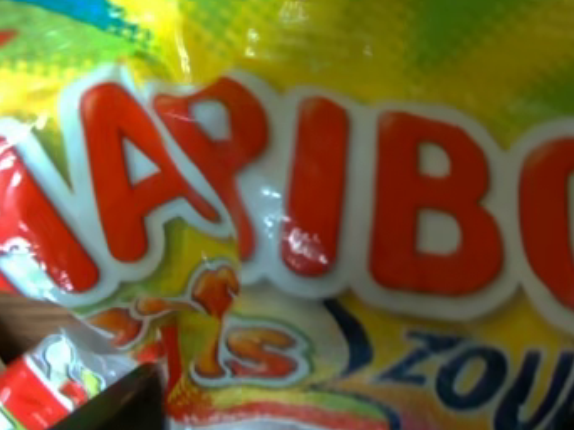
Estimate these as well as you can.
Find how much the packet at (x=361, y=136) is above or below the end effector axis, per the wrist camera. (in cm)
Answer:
The packet at (x=361, y=136) is 5.0 cm up.
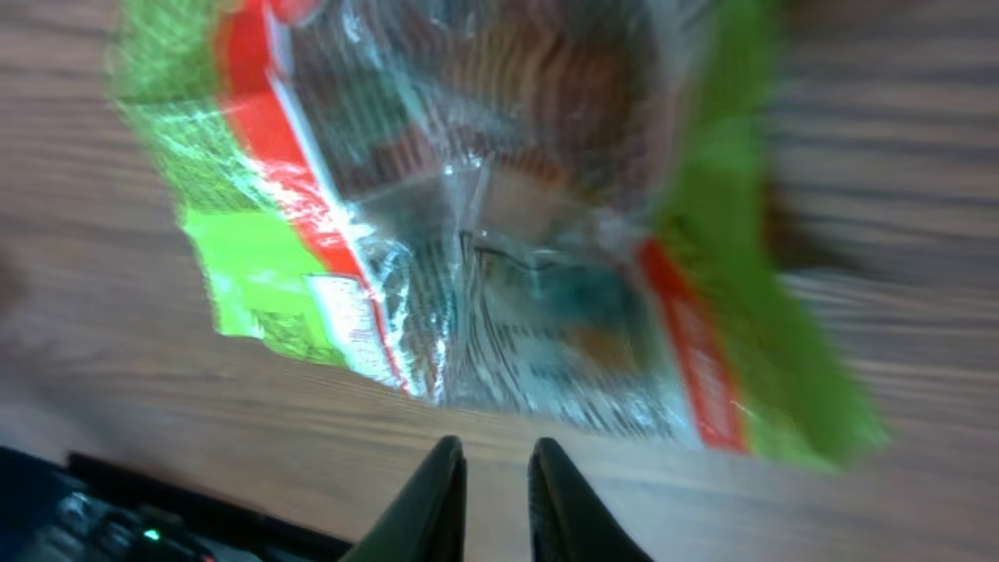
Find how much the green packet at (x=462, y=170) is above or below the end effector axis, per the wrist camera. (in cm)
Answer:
The green packet at (x=462, y=170) is 5.1 cm up.
